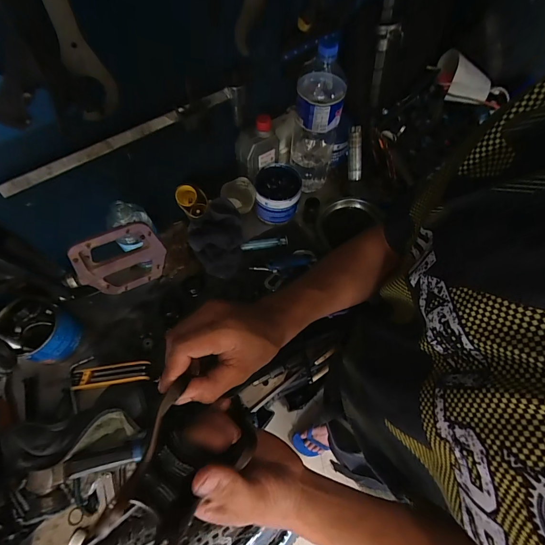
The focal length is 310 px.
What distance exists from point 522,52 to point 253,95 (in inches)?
25.56

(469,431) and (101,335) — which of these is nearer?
(469,431)

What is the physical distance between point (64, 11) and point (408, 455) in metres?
0.606

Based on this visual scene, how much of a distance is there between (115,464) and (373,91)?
0.847 metres

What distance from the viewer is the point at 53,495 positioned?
1.527ft

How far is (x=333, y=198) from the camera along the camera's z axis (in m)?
0.708

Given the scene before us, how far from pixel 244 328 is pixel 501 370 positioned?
7.59 inches

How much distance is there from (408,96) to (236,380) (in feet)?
2.637

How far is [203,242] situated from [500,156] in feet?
1.561

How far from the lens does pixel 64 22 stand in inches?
13.66

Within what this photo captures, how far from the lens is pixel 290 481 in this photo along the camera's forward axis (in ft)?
0.936

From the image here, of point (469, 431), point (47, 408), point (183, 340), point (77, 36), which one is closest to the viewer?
point (469, 431)

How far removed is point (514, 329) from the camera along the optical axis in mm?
203

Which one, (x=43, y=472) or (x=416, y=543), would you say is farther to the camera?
(x=43, y=472)

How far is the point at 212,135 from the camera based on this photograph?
0.554 metres

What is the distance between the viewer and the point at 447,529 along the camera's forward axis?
31.9 cm

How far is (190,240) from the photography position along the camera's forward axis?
23.39 inches

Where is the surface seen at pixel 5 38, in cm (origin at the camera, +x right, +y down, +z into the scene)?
(-28.1, -24.7, 32.1)

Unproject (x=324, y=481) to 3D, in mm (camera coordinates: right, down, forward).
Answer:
(52, 209, 321)

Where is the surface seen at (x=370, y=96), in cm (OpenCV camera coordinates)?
(21.5, -39.1, 68.3)

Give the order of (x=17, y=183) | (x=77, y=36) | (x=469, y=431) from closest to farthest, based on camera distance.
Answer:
1. (x=469, y=431)
2. (x=77, y=36)
3. (x=17, y=183)

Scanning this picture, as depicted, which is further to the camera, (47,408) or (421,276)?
(47,408)

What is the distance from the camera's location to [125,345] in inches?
22.81
